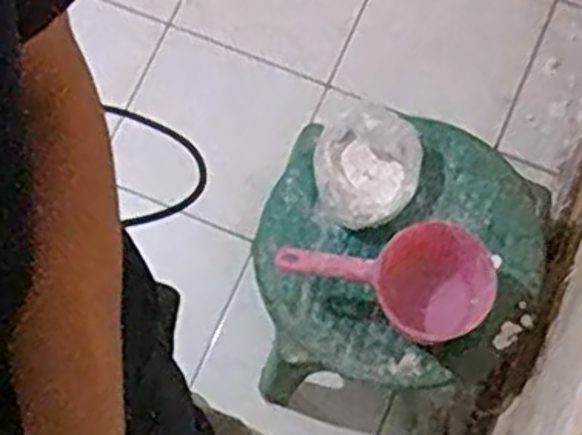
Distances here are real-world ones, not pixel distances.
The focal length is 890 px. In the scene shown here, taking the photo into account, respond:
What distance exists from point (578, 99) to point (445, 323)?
1.930 feet

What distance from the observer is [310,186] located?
3.896 ft

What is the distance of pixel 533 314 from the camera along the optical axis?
3.797 feet

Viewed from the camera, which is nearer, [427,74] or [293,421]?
[293,421]

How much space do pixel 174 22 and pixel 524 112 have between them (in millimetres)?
634

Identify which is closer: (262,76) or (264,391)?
(264,391)

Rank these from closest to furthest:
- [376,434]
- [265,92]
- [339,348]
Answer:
1. [339,348]
2. [376,434]
3. [265,92]

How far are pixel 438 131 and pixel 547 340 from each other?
0.32m

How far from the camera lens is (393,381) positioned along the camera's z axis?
114.5 cm

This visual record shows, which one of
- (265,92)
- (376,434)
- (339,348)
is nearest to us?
(339,348)

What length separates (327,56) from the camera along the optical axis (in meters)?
1.57

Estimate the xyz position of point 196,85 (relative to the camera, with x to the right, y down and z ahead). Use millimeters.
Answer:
(-167, -232, 1583)

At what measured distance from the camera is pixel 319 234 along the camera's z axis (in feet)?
3.86

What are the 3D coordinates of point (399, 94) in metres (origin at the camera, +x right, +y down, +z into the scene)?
(0.208, -0.236, 1.727)

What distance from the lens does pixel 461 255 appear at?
1.10 meters

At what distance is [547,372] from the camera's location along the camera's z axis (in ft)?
3.70

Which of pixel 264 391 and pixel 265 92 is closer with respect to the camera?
pixel 264 391

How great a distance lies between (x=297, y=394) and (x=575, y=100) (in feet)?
2.20

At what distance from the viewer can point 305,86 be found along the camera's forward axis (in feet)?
5.11

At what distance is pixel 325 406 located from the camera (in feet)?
4.49

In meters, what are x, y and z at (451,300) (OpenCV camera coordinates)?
(0.199, 0.103, 1.097)

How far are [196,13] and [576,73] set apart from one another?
0.66 metres

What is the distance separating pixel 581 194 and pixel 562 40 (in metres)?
0.27
